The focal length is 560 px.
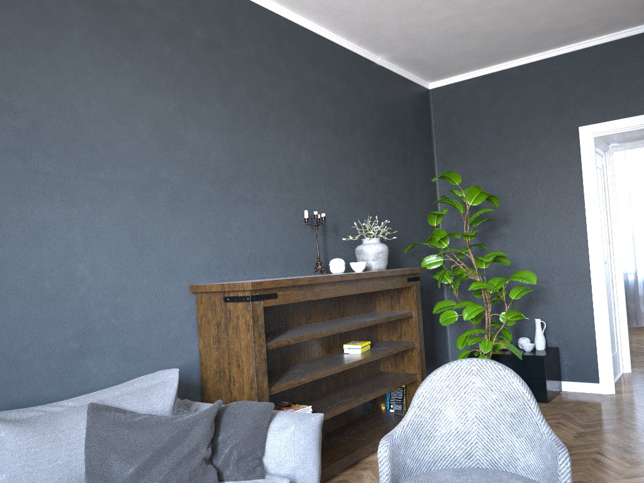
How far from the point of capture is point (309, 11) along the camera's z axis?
3878 millimetres

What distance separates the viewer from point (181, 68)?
10.0 ft

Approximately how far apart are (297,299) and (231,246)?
1.76ft

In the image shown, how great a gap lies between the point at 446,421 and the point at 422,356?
79.2 inches

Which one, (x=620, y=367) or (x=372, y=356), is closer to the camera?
(x=372, y=356)

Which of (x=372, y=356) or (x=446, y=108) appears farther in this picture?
(x=446, y=108)

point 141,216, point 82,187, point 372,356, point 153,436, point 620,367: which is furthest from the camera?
point 620,367

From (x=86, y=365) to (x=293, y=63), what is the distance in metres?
2.43

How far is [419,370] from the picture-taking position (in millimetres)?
4148

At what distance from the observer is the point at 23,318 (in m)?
2.29

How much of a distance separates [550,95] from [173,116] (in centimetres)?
351

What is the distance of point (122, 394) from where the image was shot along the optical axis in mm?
2309

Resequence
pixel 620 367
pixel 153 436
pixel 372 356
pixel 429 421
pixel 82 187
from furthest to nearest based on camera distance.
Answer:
pixel 620 367 → pixel 372 356 → pixel 82 187 → pixel 429 421 → pixel 153 436

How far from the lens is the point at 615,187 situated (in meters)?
5.50

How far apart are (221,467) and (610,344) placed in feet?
12.4

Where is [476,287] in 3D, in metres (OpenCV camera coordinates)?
(1.12, 0.27, 4.05)

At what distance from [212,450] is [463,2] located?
3353 millimetres

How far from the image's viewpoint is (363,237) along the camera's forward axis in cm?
443

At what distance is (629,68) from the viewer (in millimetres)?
4585

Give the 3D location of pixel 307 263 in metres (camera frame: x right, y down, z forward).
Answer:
(-0.10, 0.09, 3.83)

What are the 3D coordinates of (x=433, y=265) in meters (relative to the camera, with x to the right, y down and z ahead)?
(0.89, 0.12, 4.48)

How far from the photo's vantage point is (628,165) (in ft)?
28.3

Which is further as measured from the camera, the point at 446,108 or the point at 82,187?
the point at 446,108
